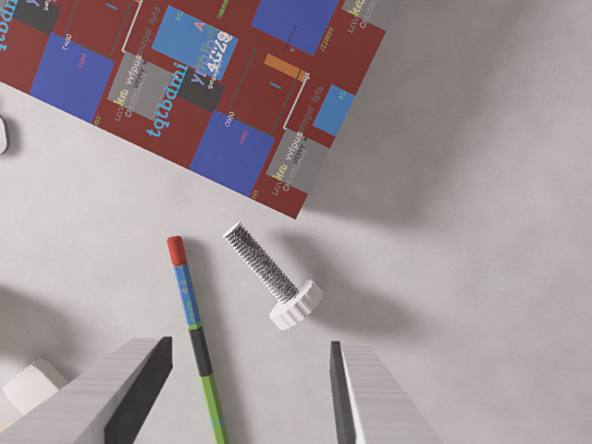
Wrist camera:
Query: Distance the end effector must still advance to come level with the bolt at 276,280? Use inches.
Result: 5.6 inches
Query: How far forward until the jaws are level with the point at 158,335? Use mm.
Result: 162 millimeters
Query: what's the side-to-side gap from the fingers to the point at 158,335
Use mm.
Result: left: 66 millimeters
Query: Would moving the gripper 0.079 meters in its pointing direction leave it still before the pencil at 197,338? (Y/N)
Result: Y
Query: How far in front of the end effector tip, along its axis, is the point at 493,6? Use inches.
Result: 6.1 inches
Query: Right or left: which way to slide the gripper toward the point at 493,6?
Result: right
